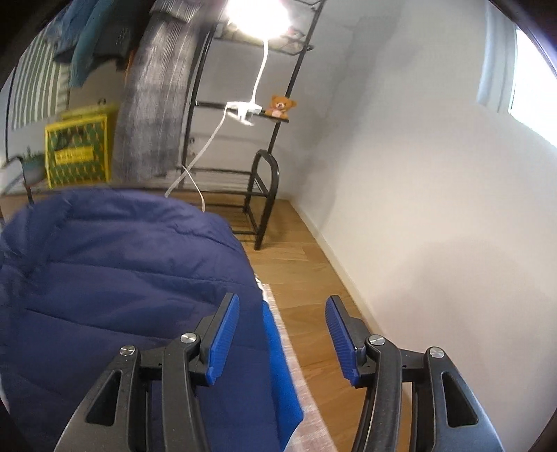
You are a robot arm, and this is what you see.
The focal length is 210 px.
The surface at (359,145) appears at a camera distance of 887 mm.
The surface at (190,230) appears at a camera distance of 264 mm.
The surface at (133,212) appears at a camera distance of 238 mm.
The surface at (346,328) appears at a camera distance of 84 mm.
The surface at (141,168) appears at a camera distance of 519 mm.
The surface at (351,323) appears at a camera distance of 87 mm.
